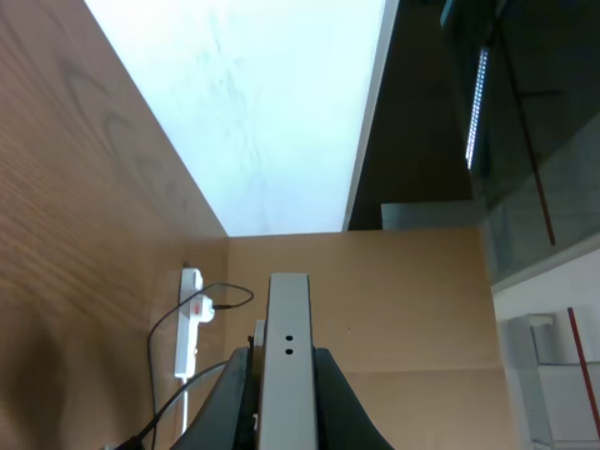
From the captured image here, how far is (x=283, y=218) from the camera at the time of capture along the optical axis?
1.147 meters

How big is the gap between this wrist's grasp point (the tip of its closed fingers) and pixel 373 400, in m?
1.105

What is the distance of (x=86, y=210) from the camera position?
460 millimetres

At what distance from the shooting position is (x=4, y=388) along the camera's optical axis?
329 mm

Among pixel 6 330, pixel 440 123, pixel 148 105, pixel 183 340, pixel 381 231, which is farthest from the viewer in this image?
pixel 440 123

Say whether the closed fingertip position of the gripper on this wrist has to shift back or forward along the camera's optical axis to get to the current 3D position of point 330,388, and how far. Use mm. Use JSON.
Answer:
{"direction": "back", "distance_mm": 22}

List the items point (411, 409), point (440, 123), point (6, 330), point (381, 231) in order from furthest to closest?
point (440, 123) → point (381, 231) → point (411, 409) → point (6, 330)

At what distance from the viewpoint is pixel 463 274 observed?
116.9cm

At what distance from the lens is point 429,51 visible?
2598 mm

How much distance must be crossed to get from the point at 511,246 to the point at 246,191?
9.154 feet

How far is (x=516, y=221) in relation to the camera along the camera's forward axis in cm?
306.8

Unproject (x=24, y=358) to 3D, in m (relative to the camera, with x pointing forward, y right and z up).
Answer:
(0.353, -0.245, -0.118)

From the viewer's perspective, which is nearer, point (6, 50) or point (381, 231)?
point (6, 50)

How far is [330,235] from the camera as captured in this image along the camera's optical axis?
4.103 feet

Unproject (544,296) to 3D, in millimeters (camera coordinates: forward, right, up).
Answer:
(2394, 1437, -423)

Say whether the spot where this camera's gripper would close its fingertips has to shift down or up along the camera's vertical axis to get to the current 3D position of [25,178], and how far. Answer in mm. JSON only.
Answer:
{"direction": "up", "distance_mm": 76}

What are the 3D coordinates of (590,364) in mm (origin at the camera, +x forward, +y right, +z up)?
(2733, 1954, -938)

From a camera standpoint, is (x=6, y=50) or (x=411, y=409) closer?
(x=6, y=50)

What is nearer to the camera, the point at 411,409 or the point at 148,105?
the point at 148,105

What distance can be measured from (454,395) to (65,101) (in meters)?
1.094

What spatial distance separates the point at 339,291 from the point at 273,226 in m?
0.273

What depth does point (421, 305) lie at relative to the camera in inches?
45.44

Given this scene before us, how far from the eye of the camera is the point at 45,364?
1.253ft

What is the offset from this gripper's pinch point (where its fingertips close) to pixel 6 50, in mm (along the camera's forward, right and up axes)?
(242, -246, 182)

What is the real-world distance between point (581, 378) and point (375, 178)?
2024 mm

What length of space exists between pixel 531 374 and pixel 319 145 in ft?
10.543

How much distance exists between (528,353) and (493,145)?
1.636 m
